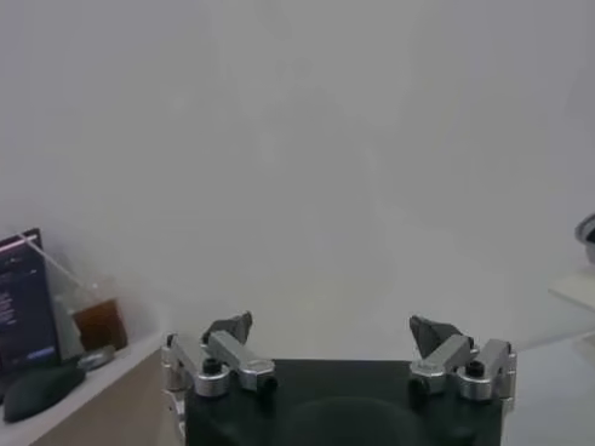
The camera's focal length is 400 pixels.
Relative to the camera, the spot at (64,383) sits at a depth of 52.9cm.
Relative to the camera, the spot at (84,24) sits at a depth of 73.6cm.
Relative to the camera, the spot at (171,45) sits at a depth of 70.8cm.
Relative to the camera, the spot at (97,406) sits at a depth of 82.0cm.
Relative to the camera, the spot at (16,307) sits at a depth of 77.1cm.
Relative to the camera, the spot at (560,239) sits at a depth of 61.2cm.
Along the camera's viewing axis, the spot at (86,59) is 74.4cm out.
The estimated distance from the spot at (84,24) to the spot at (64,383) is 61.0cm.
